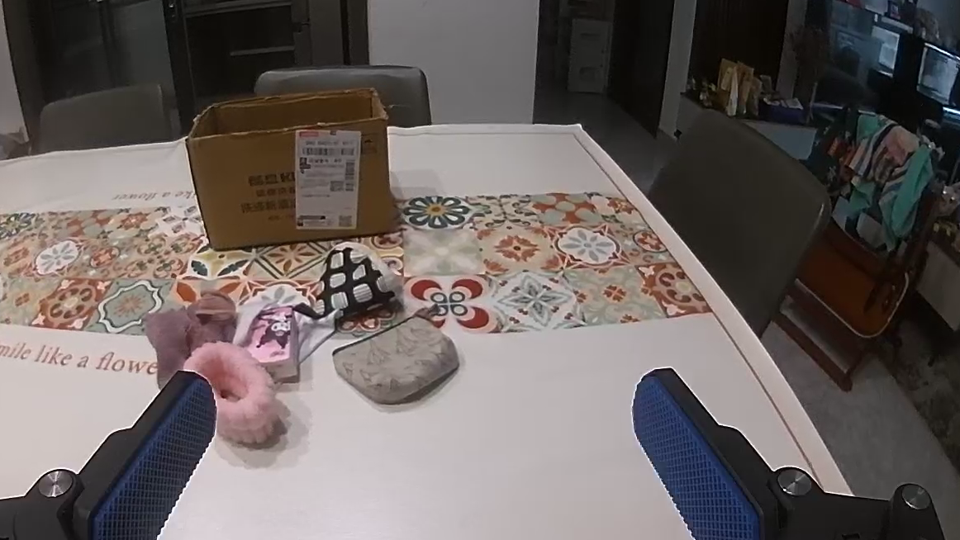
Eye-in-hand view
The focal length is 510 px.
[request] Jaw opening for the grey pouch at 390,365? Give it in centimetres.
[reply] approximately 9.2 cm
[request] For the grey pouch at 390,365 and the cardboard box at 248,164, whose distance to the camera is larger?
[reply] the cardboard box
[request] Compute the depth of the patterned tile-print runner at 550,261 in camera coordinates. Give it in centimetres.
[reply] approximately 57.4 cm
